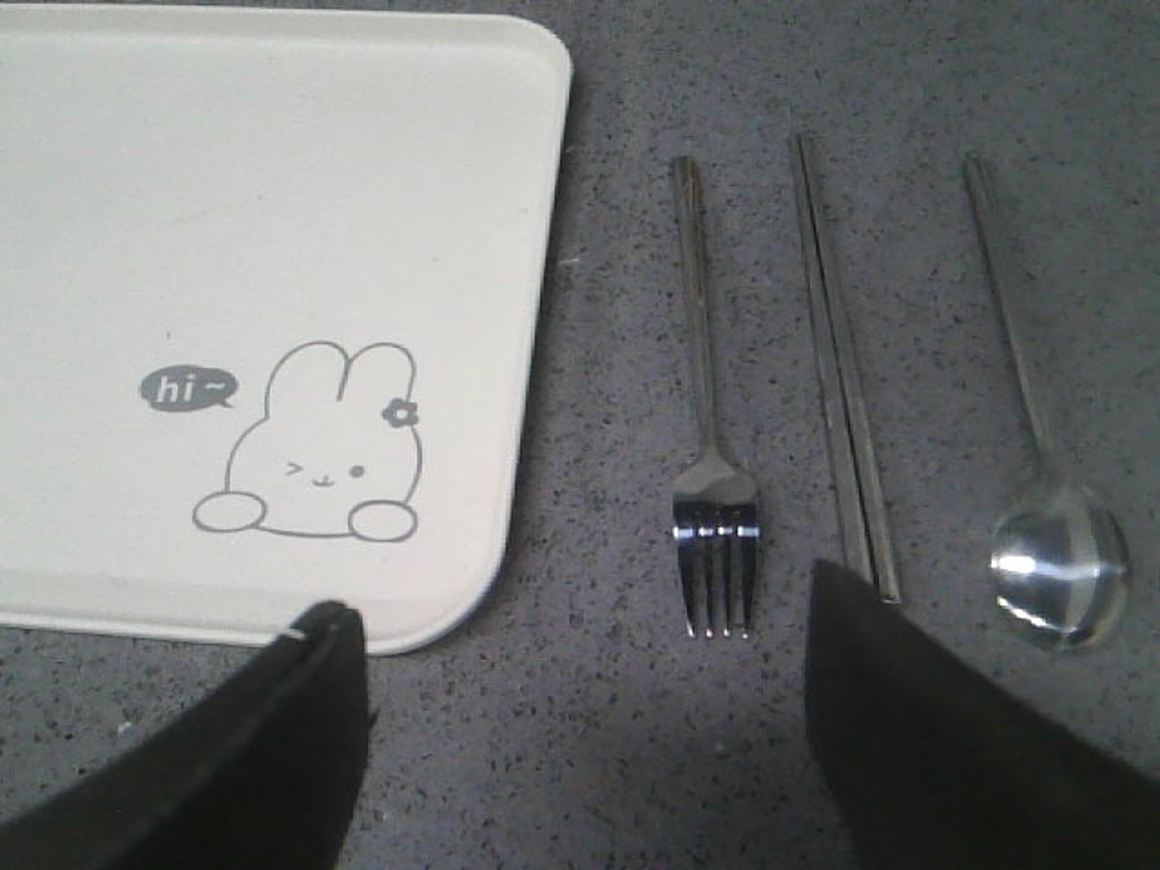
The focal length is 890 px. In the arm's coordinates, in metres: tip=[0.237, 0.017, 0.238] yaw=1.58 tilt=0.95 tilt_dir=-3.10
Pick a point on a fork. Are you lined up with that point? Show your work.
Fork: pixel (711, 454)
Spot straight below the gripper: (621, 829)
Error right in the picture ≈ 0.032 m
Error up in the picture ≈ 0.102 m
Picture right, in the arm's axes = (cos(yaw), sin(yaw)) = (cos(1.58), sin(1.58)) = (-0.009, 1.000)
Picture up, in the arm's axes = (-sin(yaw), cos(yaw)) = (-1.000, -0.009)
Move = error right · picture right + error up · picture up = 0.032 · (-0.009, 1.000) + 0.102 · (-1.000, -0.009) = (-0.102, 0.031) m
Target = tip + move = (0.237, 0.017) + (-0.102, 0.031) = (0.135, 0.048) m
Length of the move = √((-0.102)² + 0.031²) = 0.107 m
Lined up (within 0.02 m)? 0.107 ≥ 0.02, so no
